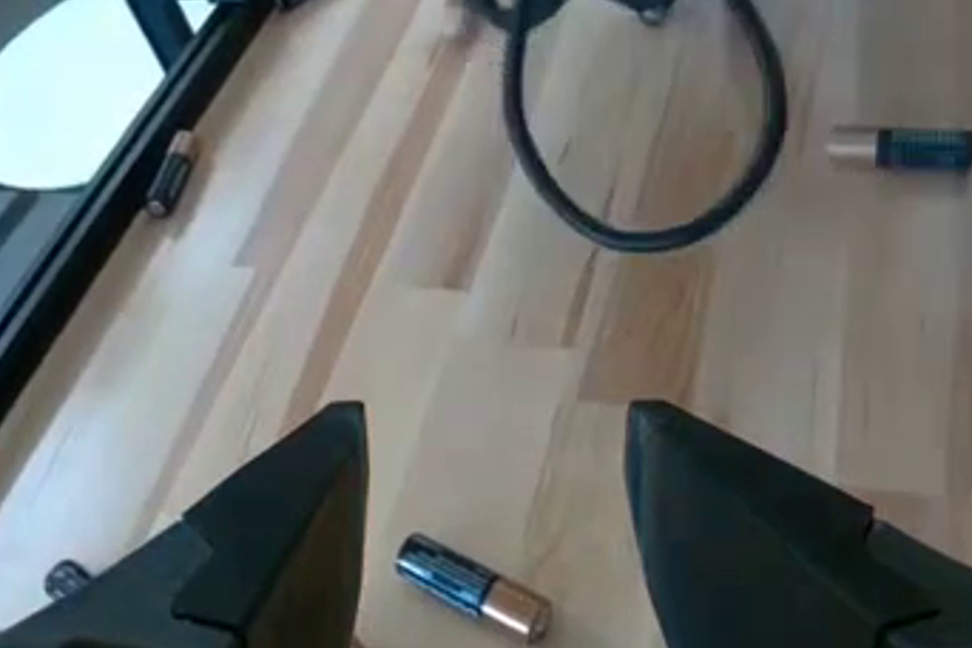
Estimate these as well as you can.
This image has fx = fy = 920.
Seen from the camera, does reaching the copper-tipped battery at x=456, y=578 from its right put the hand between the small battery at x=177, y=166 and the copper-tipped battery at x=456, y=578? no
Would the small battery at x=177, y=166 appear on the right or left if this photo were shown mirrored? right
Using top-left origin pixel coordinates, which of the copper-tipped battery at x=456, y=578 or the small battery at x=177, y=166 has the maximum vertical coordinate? the copper-tipped battery
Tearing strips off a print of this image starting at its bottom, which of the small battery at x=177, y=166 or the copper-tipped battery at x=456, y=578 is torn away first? the copper-tipped battery
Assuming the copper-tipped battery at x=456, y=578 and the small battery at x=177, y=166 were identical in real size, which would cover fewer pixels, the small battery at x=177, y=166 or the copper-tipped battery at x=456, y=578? the small battery
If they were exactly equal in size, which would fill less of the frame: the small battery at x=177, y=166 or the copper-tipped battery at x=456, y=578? the small battery
